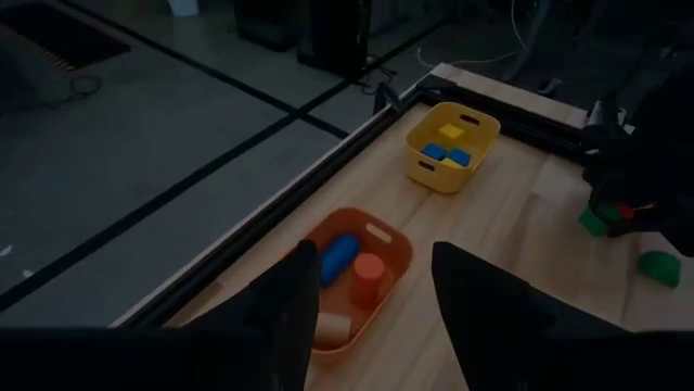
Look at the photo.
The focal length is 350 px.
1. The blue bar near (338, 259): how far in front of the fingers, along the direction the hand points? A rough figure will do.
0.24 m.
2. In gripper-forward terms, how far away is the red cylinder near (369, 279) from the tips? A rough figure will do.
0.19 m.
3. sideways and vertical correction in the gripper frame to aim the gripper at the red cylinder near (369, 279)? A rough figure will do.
Right 0.01 m, then down 0.13 m.
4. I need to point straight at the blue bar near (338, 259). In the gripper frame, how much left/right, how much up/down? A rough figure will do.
Left 0.02 m, then down 0.14 m.
